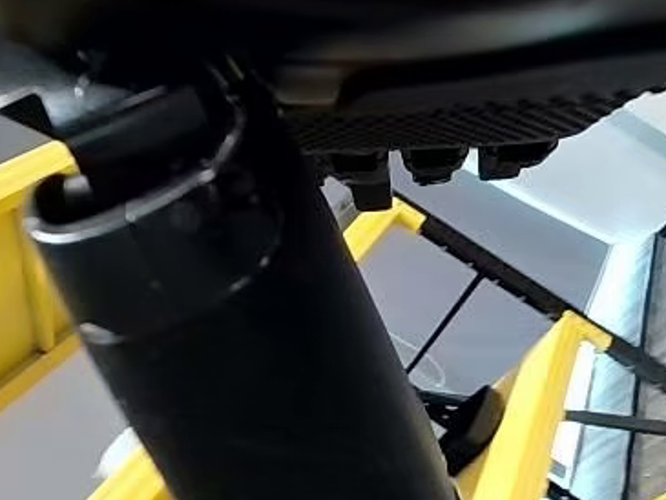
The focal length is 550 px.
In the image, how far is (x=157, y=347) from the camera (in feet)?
0.20

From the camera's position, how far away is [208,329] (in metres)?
0.06

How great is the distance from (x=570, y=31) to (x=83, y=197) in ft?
0.17

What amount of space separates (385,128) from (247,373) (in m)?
0.04

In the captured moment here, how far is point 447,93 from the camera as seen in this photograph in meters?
0.06

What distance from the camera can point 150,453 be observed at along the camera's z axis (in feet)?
0.23

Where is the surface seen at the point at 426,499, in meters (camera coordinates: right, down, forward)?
(0.013, 0.036, 0.076)

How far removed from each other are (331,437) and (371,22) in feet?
0.15

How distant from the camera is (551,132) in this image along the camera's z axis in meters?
0.07

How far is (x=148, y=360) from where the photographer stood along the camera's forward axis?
6.2cm

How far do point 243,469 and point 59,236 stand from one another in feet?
0.11

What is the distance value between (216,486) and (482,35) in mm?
60

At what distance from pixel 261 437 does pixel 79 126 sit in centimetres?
3.9

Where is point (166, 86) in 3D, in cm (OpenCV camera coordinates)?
(-1.6, -1.6, 5.7)

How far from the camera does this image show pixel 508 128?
73 millimetres

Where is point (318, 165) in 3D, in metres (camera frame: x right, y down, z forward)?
(-0.003, -0.015, 0.098)

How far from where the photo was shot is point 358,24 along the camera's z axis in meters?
0.05

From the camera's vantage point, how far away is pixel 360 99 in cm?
6.3
